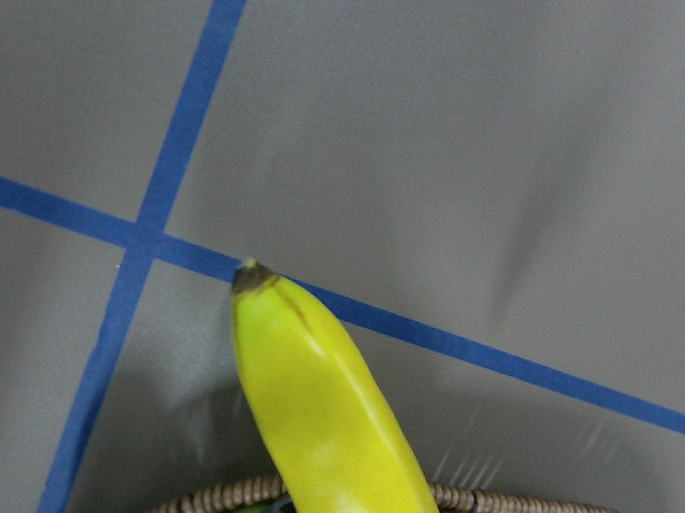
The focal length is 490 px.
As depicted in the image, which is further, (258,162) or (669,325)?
(669,325)

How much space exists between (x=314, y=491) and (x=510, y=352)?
0.116 meters

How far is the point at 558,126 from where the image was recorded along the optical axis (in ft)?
0.648

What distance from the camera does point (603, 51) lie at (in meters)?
0.193

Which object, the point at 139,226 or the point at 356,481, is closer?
the point at 356,481

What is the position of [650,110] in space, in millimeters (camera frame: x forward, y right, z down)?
(203, 127, -60)

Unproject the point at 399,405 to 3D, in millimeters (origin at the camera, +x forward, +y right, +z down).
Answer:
(216, 25, 66)

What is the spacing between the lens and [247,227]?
0.608 feet

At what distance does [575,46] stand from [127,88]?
16.6cm

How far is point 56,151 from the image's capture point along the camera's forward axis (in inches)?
6.60

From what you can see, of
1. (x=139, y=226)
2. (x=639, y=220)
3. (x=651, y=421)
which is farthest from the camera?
(x=651, y=421)

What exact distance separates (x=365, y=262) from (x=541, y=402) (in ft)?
0.363

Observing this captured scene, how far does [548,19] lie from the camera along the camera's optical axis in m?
0.187

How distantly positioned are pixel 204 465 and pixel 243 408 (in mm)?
30

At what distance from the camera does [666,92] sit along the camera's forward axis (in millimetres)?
202

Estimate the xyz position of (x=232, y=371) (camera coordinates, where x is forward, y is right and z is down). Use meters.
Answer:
(0.199, -0.044, 0.047)

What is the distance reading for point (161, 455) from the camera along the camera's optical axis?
202 millimetres

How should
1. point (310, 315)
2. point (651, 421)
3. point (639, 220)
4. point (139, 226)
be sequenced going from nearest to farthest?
1. point (310, 315)
2. point (139, 226)
3. point (639, 220)
4. point (651, 421)

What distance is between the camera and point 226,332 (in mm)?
194

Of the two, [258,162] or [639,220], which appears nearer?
[258,162]

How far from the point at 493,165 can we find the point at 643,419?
0.507ft

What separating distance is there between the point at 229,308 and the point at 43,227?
2.79 inches

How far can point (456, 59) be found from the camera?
0.604ft
